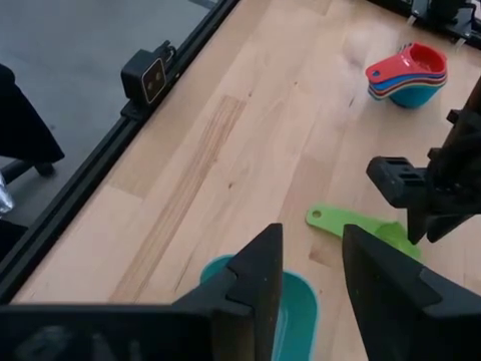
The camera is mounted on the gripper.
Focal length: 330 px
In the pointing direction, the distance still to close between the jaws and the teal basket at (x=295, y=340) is 12 cm.
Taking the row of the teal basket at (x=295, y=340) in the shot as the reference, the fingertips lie above it.
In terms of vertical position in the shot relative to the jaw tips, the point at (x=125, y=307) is further down.
